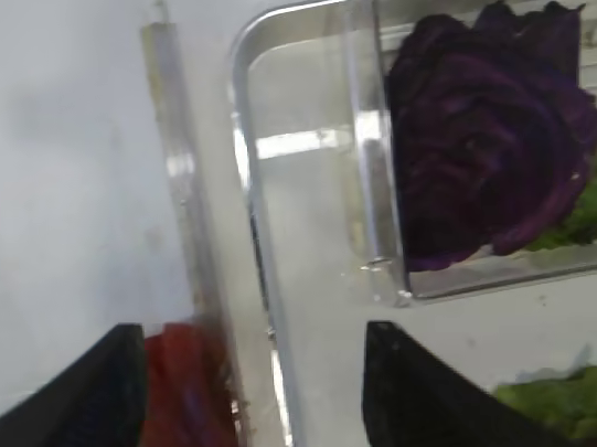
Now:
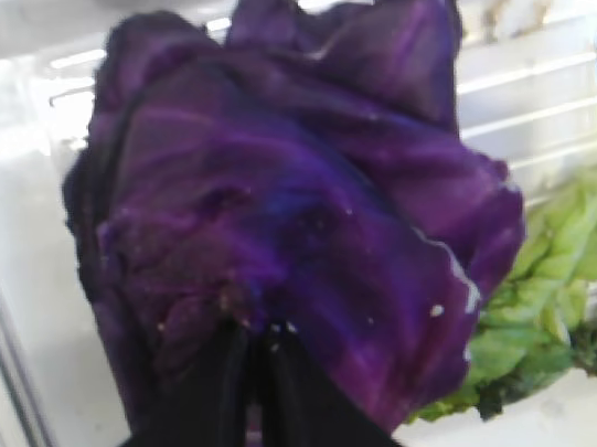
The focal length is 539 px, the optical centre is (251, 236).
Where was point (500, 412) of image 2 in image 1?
[591, 243]
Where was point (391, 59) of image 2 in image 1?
[551, 36]
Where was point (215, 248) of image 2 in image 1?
[470, 107]
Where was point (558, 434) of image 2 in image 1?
out of view
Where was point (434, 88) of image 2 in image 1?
[569, 52]
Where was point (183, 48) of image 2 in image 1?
[453, 24]
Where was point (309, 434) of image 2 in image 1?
on the gripper
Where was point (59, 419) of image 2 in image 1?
[334, 230]
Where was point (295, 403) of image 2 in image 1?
on the gripper
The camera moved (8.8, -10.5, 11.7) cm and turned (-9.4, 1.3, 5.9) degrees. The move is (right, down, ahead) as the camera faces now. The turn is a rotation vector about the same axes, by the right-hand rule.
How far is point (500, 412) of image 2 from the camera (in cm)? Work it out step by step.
Same point in image 1: (591, 243)
Lens distortion: small
Without the rotation = (591, 243) rotated by (9.4, -1.3, -5.9) degrees = (574, 120)
Disparity in y = 120 - 412 = -292 px
Pixels from centre = 120 - 236 = -116 px
Depth = (focal length * move down - pixels from centre * move ahead) / disparity = (539 * (-10.5) - (-116) * 11.7) / (-292) = (-5659.5 - (-1357.2)) / (-292) = -4302.3 / (-292) = 14.7 cm
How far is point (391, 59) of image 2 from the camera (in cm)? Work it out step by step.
Same point in image 1: (551, 36)
Lens distortion: small
Without the rotation = (551, 36) rotated by (9.4, -1.3, -5.9) degrees = (531, -101)
Disparity in y = -101 - 59 = -160 px
Pixels from centre = -101 - 236 = -337 px
Depth = (focal length * move down - pixels from centre * move ahead) / disparity = (539 * (-10.5) - (-337) * 11.7) / (-160) = (-5659.5 - (-3942.9)) / (-160) = -1716.6 / (-160) = 10.7 cm
